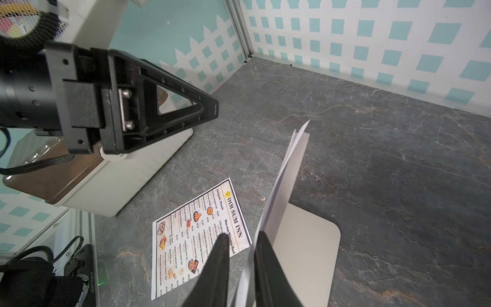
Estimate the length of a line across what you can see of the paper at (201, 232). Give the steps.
Actual span ≈ 20.9 cm
Opposite edges: (152, 260), (241, 211)
Span in the image = √((241 - 152)² + (260 - 211)²) = 102 px
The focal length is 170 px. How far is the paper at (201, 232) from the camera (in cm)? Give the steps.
Distance = focal length · actual span / span in the image = 170 · 20.9 / 102 = 34.8 cm
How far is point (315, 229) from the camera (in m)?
0.273
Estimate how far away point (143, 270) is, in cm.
35.1
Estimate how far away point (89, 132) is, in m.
0.114
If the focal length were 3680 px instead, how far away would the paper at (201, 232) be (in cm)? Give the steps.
Distance = focal length · actual span / span in the image = 3680 · 20.9 / 102 = 754.0 cm
